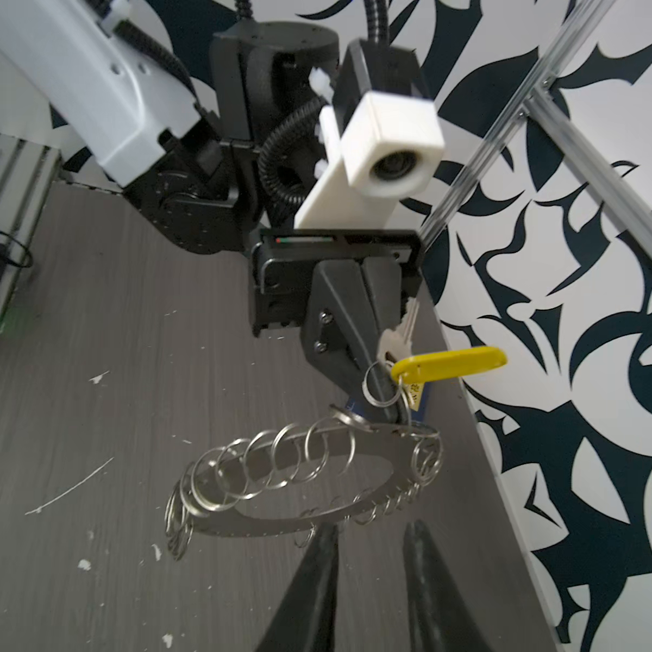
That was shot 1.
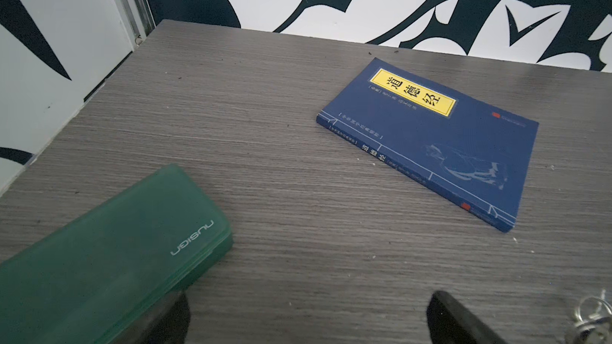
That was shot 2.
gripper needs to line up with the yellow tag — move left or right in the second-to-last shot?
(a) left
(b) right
b
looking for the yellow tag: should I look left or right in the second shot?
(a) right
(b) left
a
